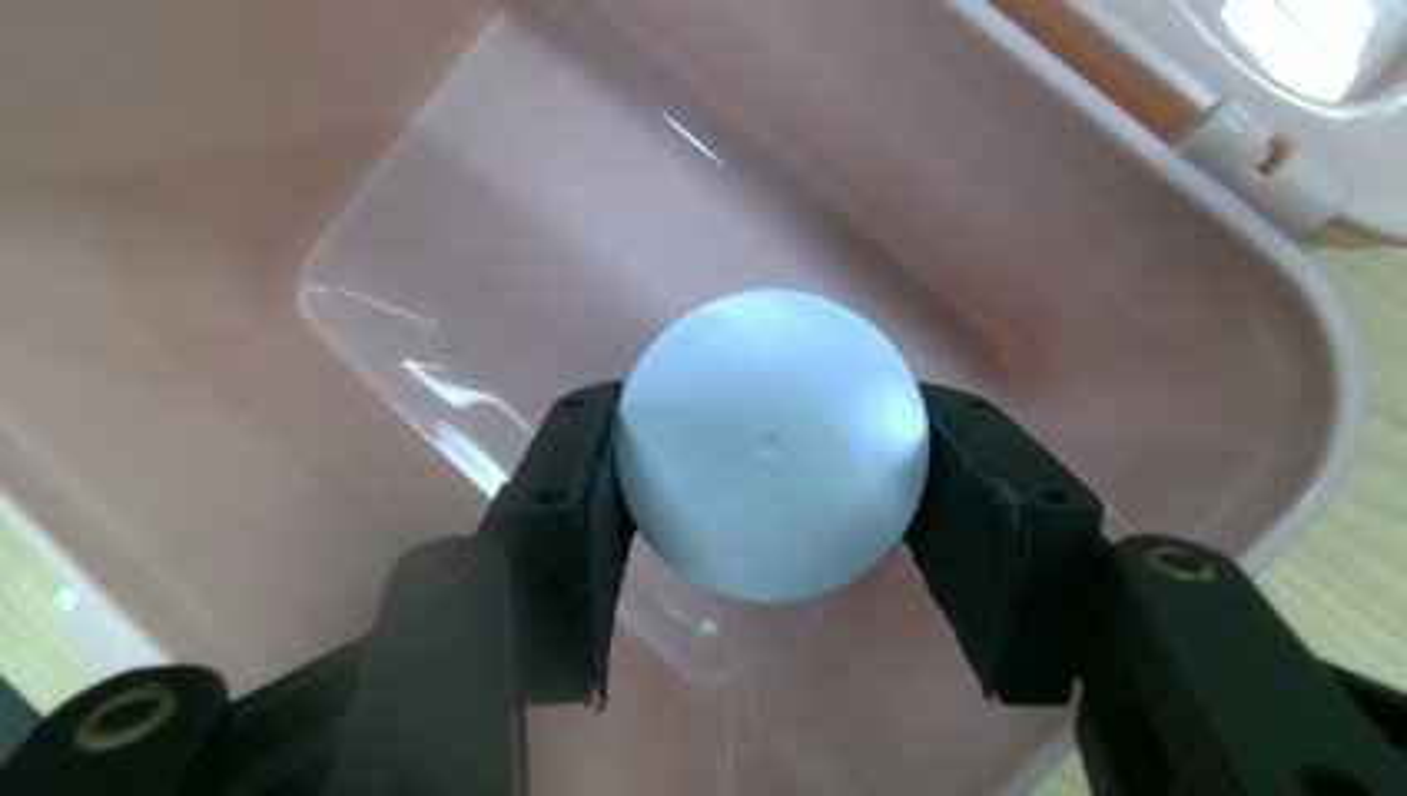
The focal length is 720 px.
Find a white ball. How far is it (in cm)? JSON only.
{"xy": [774, 419], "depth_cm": 8.3}
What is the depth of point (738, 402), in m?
0.084
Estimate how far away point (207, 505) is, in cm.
15.0
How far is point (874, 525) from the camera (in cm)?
8.2
